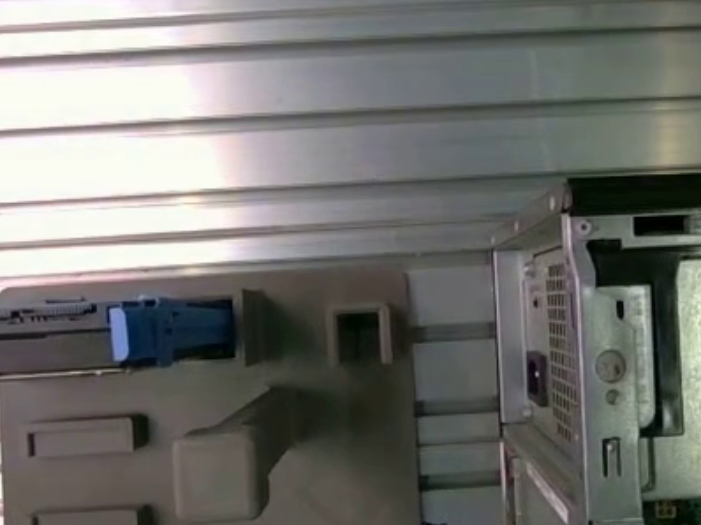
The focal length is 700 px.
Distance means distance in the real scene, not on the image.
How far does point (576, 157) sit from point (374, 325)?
14.4 centimetres

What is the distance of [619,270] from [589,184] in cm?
2.7

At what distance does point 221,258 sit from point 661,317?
24.6cm

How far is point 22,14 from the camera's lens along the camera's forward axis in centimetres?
40.1

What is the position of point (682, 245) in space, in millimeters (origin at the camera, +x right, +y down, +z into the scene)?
(101, -5, 205)

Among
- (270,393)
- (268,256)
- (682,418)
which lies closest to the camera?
(682,418)

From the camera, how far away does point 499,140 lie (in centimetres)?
37.8

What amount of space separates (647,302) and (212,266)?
0.246 metres

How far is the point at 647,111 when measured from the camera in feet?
1.226

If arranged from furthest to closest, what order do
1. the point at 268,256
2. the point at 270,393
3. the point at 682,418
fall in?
1. the point at 268,256
2. the point at 270,393
3. the point at 682,418

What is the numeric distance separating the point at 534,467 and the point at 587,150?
0.605ft

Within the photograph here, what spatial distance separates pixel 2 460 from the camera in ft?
1.236

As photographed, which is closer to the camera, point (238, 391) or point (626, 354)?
point (626, 354)

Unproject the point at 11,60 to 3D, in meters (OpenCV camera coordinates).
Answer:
(-0.185, -0.110, 0.400)

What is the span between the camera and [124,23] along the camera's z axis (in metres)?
0.397

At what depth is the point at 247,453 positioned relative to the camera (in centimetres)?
23.2

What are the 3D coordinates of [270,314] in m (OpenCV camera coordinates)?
(-0.042, 0.028, 0.374)

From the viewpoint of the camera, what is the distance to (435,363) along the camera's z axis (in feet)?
1.221

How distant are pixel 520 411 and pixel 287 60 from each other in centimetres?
22.6

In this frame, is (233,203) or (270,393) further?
(233,203)

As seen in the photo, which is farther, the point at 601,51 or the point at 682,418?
the point at 601,51

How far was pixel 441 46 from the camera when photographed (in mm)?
384

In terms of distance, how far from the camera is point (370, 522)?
0.364 metres
